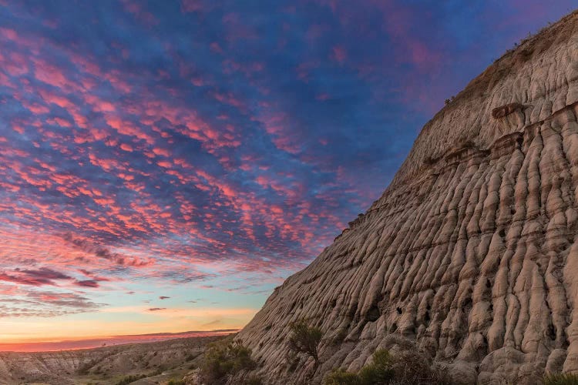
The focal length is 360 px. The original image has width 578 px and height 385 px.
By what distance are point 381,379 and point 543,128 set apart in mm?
23080

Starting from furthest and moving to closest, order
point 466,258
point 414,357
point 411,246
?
point 411,246 > point 466,258 > point 414,357

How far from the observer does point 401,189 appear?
4538cm

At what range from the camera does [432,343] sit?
21.2 metres

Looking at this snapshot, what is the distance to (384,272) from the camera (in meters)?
31.1

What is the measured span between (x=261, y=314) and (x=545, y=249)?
4952cm

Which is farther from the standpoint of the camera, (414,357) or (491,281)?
(491,281)

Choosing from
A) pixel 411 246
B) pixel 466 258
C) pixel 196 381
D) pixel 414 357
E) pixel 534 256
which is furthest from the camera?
pixel 196 381

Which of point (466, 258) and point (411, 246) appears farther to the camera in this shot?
point (411, 246)

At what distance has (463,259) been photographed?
24656mm

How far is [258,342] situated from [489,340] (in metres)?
32.4

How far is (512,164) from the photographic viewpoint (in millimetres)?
27938

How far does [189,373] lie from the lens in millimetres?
63906

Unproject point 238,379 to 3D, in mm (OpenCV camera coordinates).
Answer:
(-5242, 19409, 37562)

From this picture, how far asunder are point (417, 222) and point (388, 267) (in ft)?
16.2

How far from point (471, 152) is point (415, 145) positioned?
2085 cm

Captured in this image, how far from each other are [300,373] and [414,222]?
16.3 meters

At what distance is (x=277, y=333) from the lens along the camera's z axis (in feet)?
138

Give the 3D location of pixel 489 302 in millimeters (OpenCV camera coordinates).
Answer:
(11483, 6326, 20688)

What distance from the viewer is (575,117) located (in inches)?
1044

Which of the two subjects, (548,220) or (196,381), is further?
(196,381)

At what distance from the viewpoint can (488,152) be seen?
33.1m

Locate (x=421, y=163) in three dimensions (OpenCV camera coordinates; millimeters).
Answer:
(16977, -3691, 46188)
